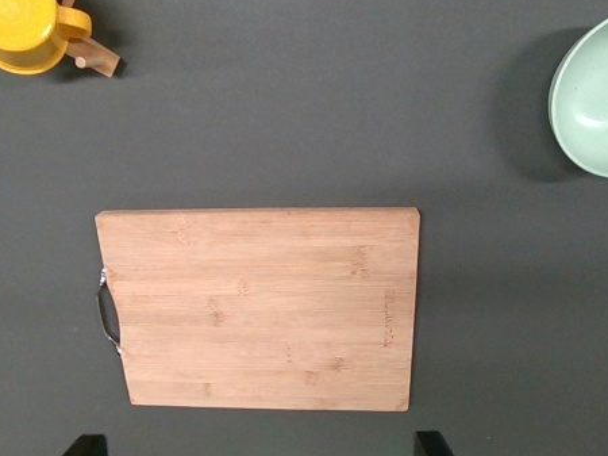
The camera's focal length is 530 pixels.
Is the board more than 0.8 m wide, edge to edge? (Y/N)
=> N
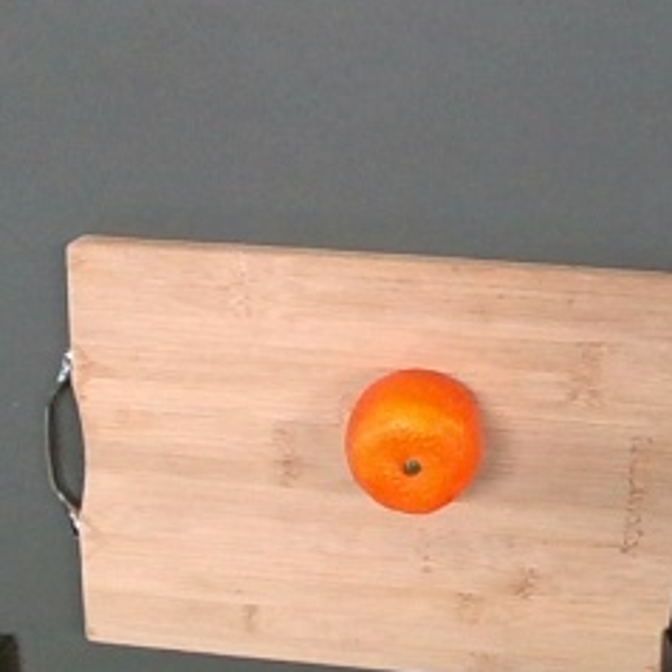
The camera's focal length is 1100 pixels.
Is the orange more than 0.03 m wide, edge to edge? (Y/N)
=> Y
